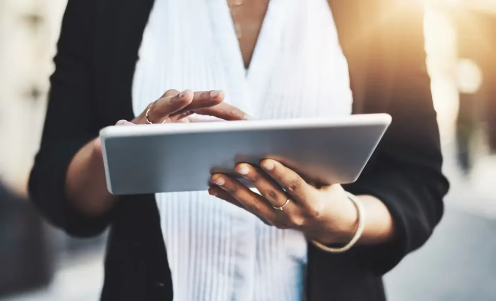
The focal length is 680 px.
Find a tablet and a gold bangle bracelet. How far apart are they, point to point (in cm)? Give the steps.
Tablet: pixel (234, 146), depth: about 52.8 cm
Gold bangle bracelet: pixel (357, 232), depth: about 63.8 cm
Gap across the image: about 13.9 cm
Depth gap = 63.8 - 52.8 = 11.0 cm
Straight-line distance = sqrt(gap across the image^2 + depth gap^2) = sqrt(13.9^2 + 11.0^2) = 17.7 cm
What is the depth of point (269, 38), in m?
0.714
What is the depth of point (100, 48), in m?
0.714
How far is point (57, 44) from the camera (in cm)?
73.0
